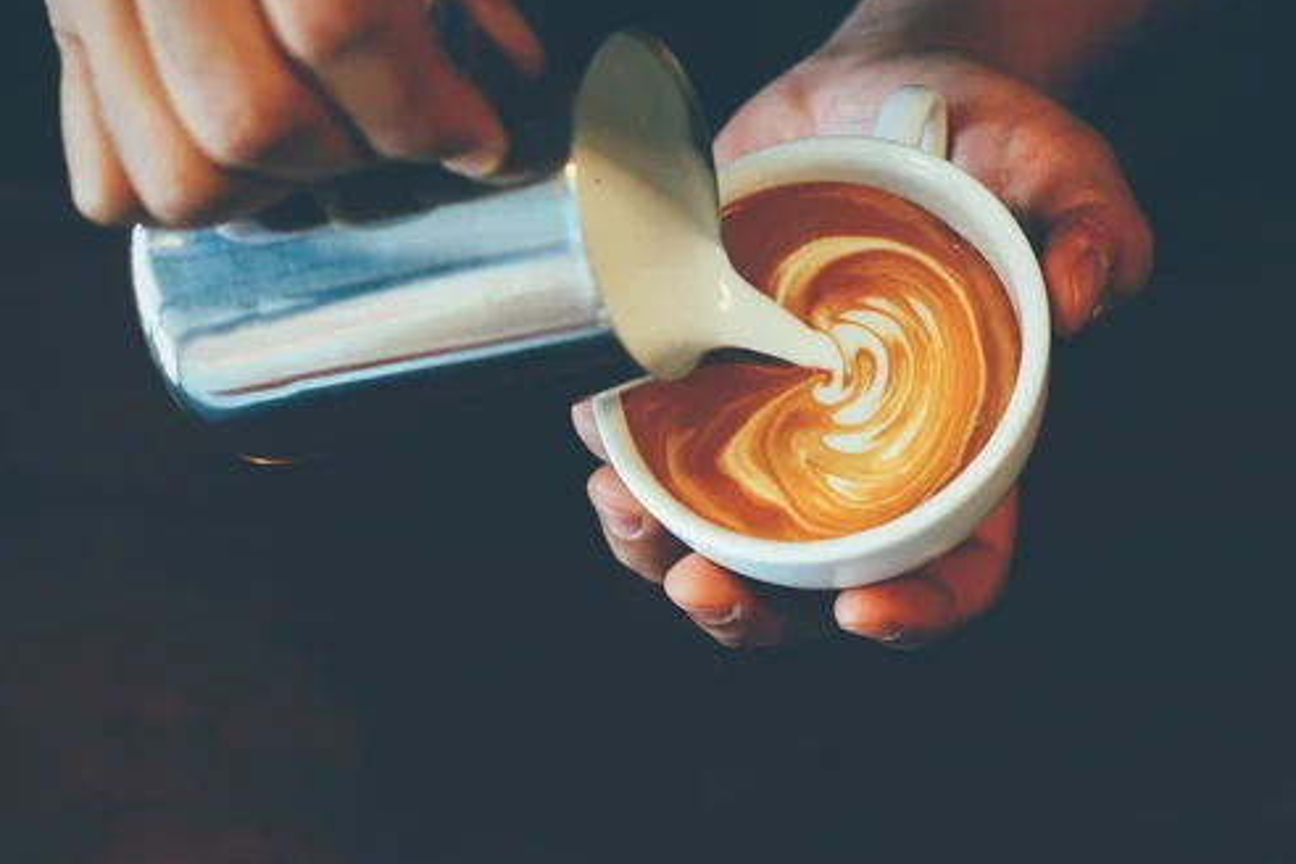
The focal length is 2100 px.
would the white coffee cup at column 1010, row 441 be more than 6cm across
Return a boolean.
True
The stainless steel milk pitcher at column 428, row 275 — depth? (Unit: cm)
Roughly 38.9cm from the viewpoint.
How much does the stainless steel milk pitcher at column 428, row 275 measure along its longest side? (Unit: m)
I'd guess 0.112m.
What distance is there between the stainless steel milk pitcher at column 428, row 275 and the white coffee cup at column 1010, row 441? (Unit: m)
That's roughly 0.132m.
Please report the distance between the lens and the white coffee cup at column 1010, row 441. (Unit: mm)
Roughly 444mm from the viewpoint.
